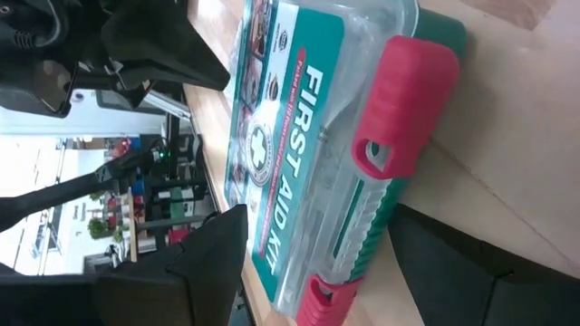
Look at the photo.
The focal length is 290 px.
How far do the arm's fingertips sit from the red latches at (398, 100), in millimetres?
About 50 millimetres
